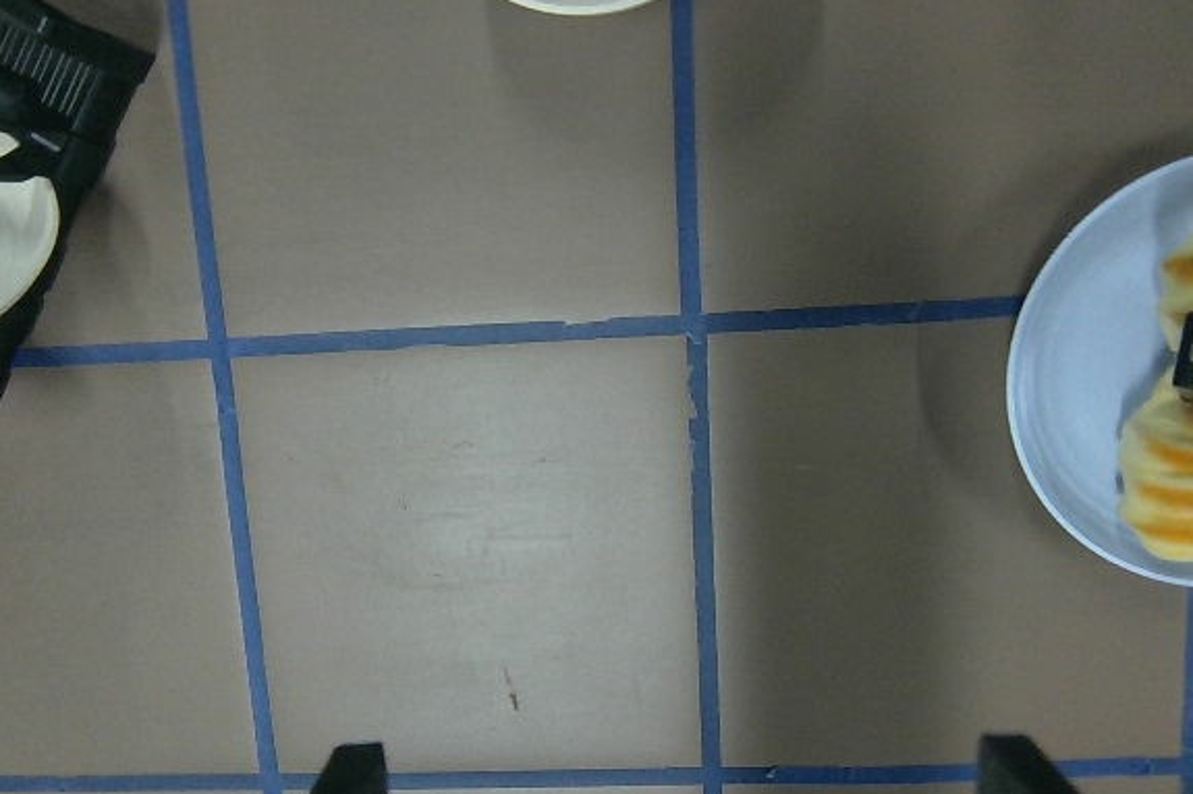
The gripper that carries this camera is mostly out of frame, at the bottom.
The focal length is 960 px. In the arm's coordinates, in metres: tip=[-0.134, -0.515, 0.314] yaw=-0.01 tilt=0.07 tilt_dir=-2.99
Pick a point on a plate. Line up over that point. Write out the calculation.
Plate: at (1086, 363)
Where the gripper would land: (675, 448)
Gap right in the picture ≈ 0.193 m
Gap up in the picture ≈ 0.039 m
Picture right, in the arm's axes = (cos(yaw), sin(yaw)) = (cos(-0.01), sin(-0.01)) = (1.000, -0.010)
Picture up, in the arm's axes = (-sin(yaw), cos(yaw)) = (0.010, 1.000)
Move = gap right × picture right + gap up × picture up = 0.193 × (1.000, -0.010) + 0.039 × (0.010, 1.000) = (0.193, 0.037) m
Goal = tip + move = (-0.134, -0.515) + (0.193, 0.037) = (0.059, -0.478) m
Distance to move = √(0.193² + 0.037²) = 0.197 m
Lined up already (within 0.02 m)? 0.197 ≥ 0.02, so no
